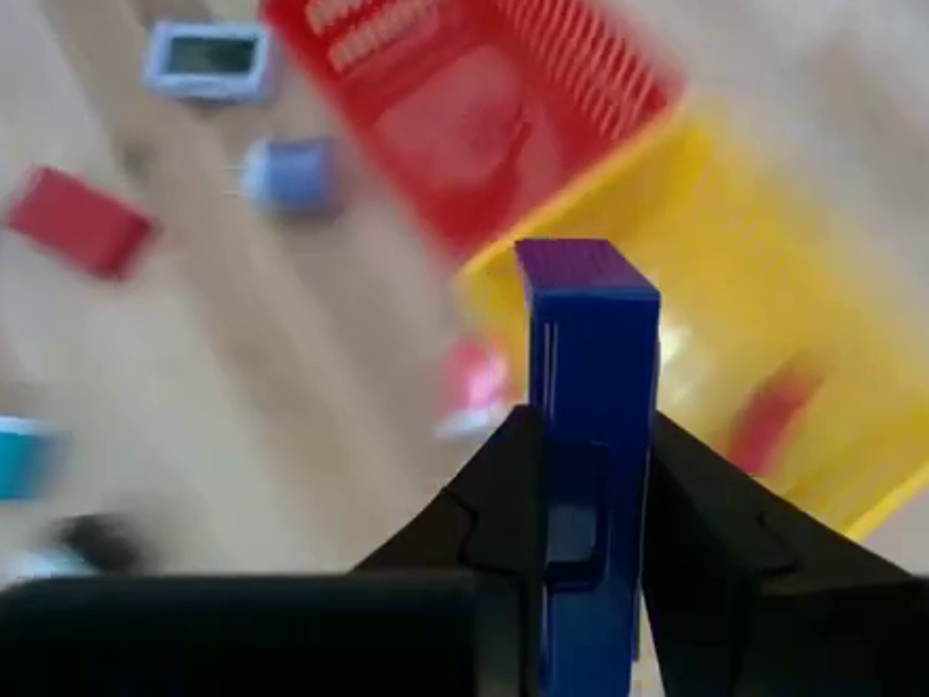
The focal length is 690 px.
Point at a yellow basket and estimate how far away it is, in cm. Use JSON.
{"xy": [746, 256], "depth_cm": 29.9}
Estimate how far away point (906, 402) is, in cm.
24.7
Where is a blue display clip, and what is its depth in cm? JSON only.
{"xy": [596, 303], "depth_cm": 8.4}
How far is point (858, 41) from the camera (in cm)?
33.0
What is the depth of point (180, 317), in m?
0.32
